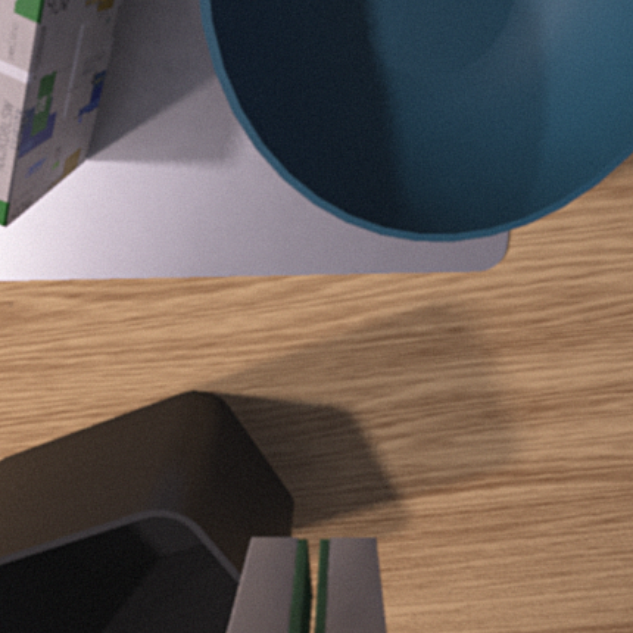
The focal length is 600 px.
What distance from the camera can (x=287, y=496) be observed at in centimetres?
36.0

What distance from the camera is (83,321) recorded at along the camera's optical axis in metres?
0.305

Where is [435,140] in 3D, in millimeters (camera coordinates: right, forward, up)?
(47, 235, 69)

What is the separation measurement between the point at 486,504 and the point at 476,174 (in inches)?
8.88

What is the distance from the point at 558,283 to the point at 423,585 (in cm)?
24.4

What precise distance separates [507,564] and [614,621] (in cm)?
11.4

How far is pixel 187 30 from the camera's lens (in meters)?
0.233

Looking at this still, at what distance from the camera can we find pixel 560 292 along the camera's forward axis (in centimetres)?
28.6

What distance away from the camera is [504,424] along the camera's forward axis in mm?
331

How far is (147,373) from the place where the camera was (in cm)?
32.0

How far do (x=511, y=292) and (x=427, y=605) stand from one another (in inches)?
10.22

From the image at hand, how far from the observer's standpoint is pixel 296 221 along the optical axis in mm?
271

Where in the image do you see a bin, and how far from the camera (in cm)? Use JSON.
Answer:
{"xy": [121, 574], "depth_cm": 39.8}

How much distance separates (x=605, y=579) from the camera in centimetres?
40.1

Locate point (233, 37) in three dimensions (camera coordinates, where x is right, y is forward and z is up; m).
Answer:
(-0.026, 0.192, 0.087)

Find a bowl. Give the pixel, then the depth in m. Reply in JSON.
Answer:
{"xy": [454, 58], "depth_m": 0.230}
